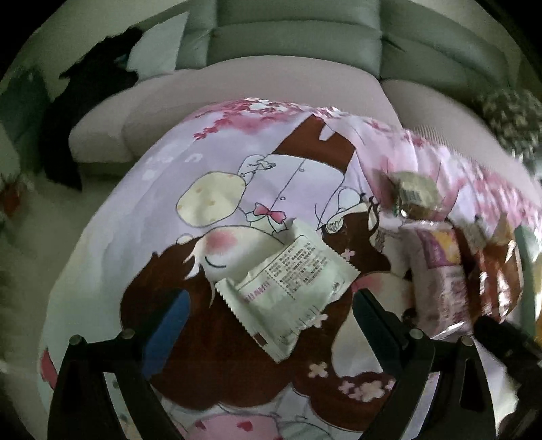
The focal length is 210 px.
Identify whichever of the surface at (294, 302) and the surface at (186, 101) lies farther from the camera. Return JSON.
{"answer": "surface at (186, 101)"}
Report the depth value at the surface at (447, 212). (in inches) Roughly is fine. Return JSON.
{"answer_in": 7}
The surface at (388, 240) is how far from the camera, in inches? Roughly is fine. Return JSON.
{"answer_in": 6}
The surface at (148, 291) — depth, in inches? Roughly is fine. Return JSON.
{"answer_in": 5}
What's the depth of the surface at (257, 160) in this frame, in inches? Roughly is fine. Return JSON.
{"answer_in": 8}
